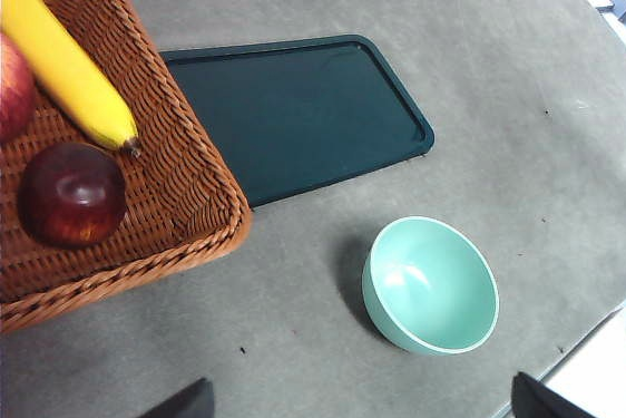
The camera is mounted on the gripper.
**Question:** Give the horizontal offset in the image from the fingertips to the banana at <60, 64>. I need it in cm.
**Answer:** 21.0 cm to the left

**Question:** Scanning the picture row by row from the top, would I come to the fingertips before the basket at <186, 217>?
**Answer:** no

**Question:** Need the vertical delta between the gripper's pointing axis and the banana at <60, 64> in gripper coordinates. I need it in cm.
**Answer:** 8.0 cm up

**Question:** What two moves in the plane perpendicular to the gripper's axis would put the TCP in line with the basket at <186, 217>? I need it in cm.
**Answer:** 13.2 cm to the left and 2.5 cm down

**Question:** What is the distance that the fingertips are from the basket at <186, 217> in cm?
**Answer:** 29.1 cm

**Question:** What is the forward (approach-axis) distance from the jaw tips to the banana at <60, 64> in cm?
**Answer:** 27.0 cm

